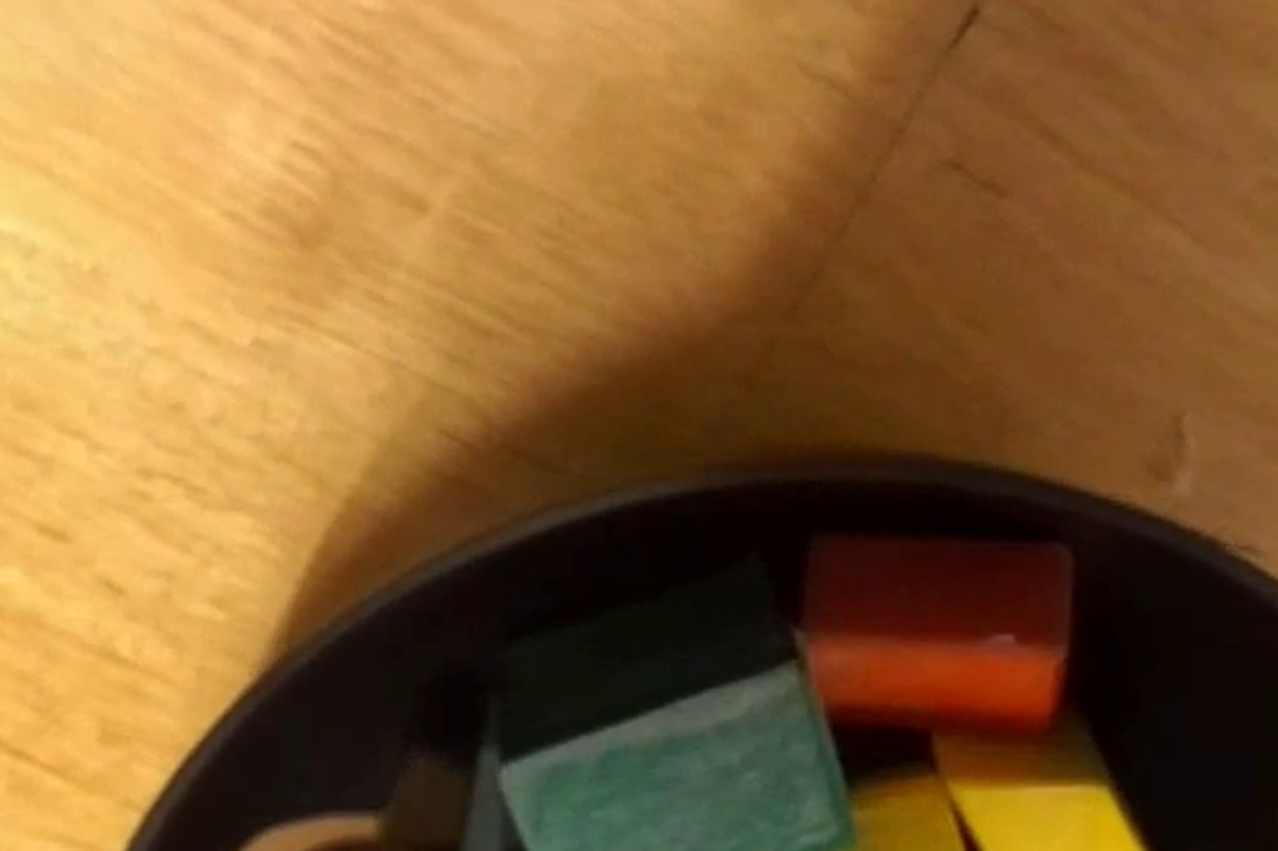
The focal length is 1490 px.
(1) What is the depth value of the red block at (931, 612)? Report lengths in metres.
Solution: 0.190
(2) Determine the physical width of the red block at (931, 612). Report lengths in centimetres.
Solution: 3.3
